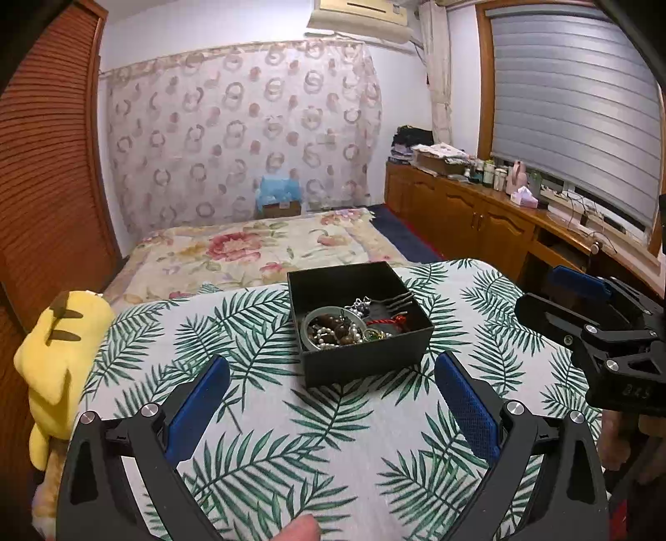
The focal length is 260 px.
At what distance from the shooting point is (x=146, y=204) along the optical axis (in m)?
1.64

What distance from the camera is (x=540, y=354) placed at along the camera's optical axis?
0.25 meters

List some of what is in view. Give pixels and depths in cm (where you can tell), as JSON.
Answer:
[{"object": "red cord", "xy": [389, 321]}, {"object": "pale green bangle", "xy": [310, 323]}, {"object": "black open box", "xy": [366, 358], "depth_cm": 22.7}, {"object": "yellow plush toy", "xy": [58, 358]}, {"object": "floral cover", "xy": [258, 250], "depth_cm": 110.0}, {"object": "palm-leaf cloth", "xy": [333, 437], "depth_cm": 19.3}]

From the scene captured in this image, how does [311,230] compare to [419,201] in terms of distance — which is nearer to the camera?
[311,230]

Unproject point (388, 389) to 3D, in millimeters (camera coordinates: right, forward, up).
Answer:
(56, 234, -105)

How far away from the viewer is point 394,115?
189.2 cm

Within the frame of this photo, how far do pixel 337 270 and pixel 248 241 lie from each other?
0.97 m

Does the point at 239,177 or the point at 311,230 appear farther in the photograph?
the point at 239,177

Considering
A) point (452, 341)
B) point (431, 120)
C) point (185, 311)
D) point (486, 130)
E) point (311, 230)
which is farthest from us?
point (431, 120)

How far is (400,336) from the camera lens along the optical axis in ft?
0.72

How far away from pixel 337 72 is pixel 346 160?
80.6cm

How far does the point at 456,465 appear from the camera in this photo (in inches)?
6.29

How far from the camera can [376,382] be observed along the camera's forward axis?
241 millimetres

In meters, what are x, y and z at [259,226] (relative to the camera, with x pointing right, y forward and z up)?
(-0.392, 1.304, 0.304)

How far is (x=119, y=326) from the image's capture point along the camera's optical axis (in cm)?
28.4

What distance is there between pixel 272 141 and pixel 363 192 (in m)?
0.92

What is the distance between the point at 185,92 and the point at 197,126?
13.01 inches

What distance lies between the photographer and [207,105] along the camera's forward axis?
142.4cm
